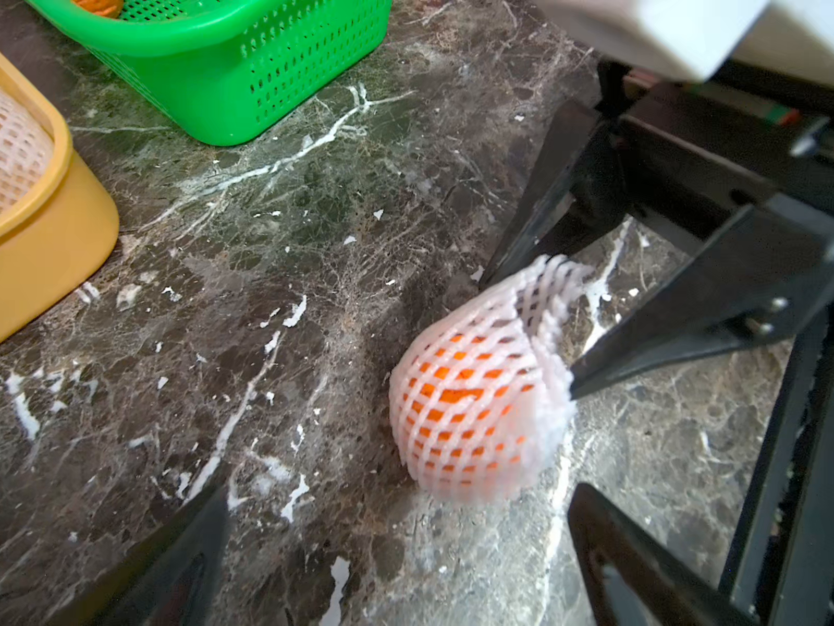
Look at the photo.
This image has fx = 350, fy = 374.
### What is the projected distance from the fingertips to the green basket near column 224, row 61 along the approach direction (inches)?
6.7 in

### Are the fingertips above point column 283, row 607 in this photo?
yes

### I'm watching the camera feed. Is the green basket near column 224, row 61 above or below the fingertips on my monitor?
above

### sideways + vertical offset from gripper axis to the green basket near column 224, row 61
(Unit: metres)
left 0.095 m / up 0.112 m

